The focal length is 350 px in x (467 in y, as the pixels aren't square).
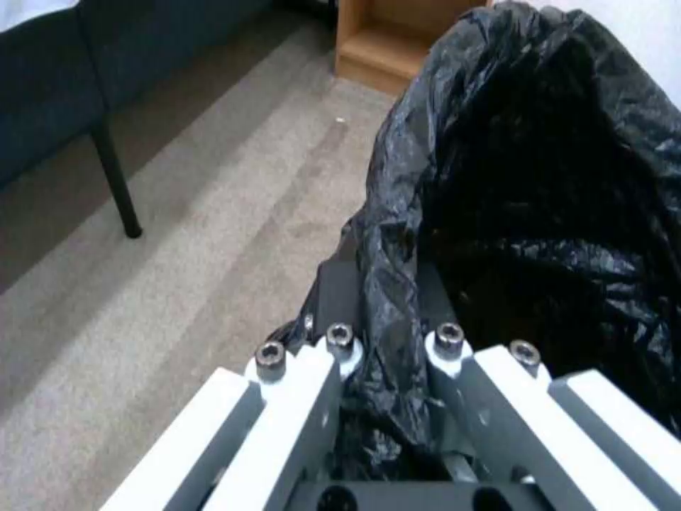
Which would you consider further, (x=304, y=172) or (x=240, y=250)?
(x=304, y=172)

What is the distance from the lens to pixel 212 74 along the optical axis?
3.315 ft

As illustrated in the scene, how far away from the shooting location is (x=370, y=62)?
102.3 centimetres

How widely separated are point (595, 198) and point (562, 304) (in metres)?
0.044

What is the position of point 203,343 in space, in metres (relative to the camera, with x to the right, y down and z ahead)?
(-0.213, 0.104, 0.542)

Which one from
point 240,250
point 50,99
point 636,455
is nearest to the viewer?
point 636,455

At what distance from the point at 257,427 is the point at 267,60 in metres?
1.154

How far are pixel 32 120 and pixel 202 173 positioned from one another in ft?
1.167

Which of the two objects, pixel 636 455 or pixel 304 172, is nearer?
pixel 636 455

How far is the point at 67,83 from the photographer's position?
44.0cm

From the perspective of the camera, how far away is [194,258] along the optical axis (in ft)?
2.074

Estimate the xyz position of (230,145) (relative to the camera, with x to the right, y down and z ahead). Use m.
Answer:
(-0.263, -0.196, 0.830)

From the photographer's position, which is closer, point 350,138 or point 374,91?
point 350,138

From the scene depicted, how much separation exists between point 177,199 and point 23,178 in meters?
0.309

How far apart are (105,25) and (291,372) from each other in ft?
1.800

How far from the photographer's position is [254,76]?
103.3cm

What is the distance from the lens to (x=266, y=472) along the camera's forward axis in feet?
0.208

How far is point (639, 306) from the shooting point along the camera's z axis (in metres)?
0.166

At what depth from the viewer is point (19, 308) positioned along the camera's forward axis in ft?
1.766

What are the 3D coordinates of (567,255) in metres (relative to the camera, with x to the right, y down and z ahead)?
(0.118, 0.000, 0.180)

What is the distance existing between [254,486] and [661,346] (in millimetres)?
194

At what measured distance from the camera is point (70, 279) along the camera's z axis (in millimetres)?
578

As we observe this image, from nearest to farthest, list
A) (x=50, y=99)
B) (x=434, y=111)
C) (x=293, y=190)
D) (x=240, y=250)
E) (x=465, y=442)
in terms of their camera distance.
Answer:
(x=465, y=442) < (x=434, y=111) < (x=50, y=99) < (x=240, y=250) < (x=293, y=190)
